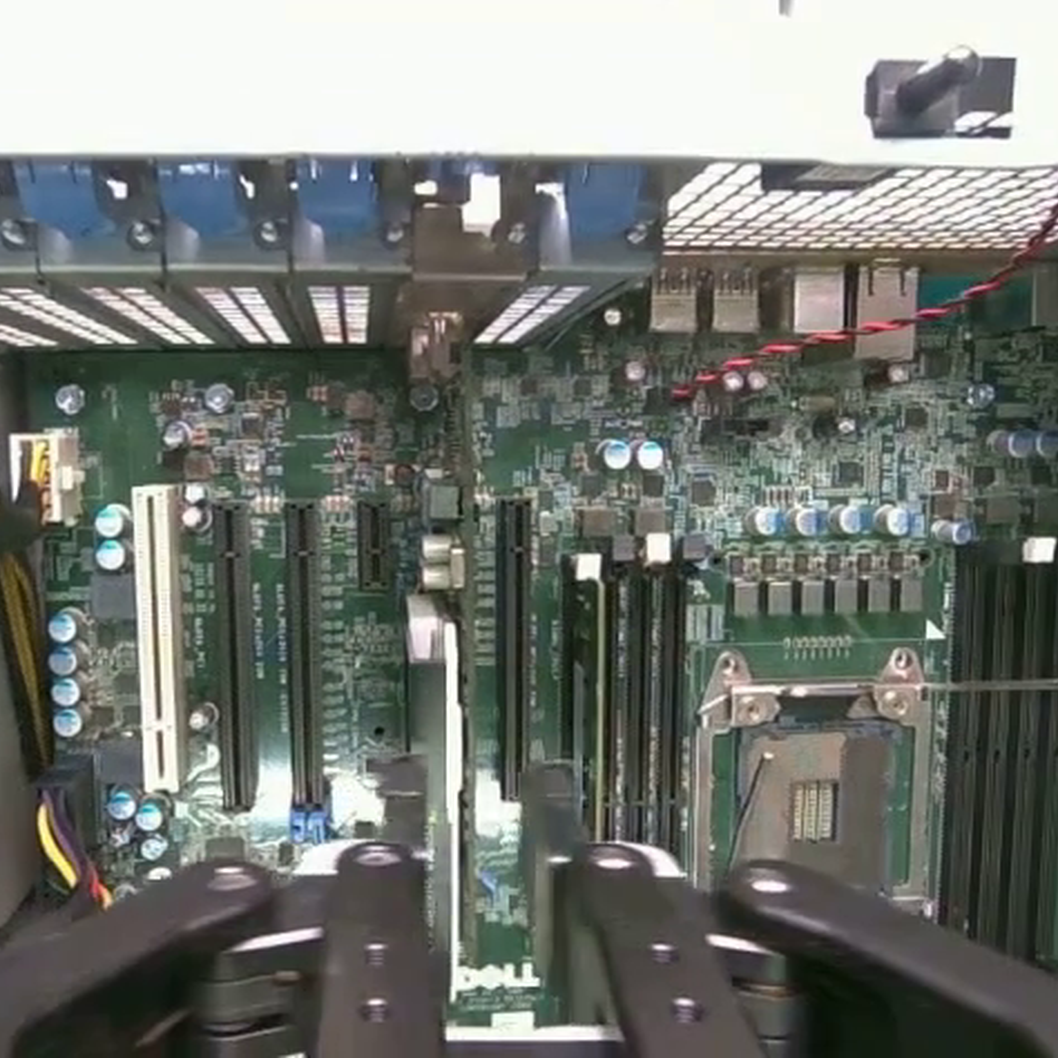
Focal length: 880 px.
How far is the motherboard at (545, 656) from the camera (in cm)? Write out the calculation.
Real size ≈ 30.3 cm
Opposite edges: (54, 695), (1051, 617)
Apparent size = √((1051 - 54)² + (695 - 617)²) = 1000 px
Distance from the camera = focal length × real size / apparent size = 880 × 30.3 / 1000 = 26.7 cm
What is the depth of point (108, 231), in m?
0.138
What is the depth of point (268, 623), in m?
0.257
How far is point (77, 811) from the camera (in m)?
0.240
